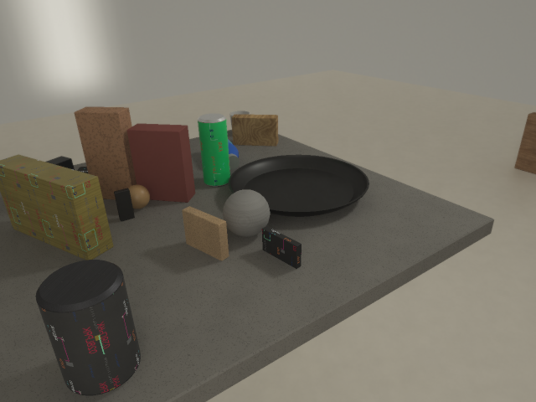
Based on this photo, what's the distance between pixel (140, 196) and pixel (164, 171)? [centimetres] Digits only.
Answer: 6
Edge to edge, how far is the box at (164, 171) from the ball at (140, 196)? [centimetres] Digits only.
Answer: 1
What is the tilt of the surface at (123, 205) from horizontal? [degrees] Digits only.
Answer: 90
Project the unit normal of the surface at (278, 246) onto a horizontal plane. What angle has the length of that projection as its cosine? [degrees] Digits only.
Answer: 0
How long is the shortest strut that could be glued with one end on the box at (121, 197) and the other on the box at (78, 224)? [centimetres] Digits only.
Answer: 6
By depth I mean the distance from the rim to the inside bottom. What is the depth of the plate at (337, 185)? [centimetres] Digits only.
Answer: 2
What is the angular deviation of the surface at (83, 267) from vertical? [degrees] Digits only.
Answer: 90
